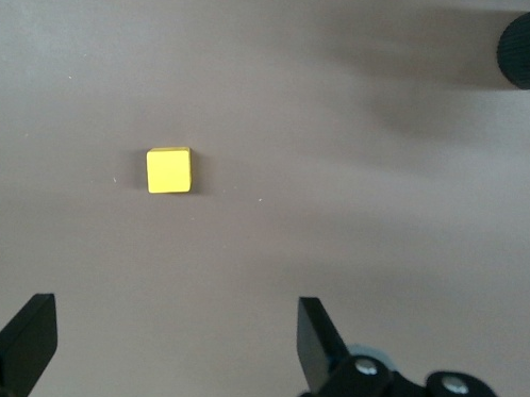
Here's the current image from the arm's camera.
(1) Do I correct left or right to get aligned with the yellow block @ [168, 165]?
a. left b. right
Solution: a
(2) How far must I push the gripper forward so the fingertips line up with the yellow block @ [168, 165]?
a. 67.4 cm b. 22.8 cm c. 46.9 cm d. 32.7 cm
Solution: d
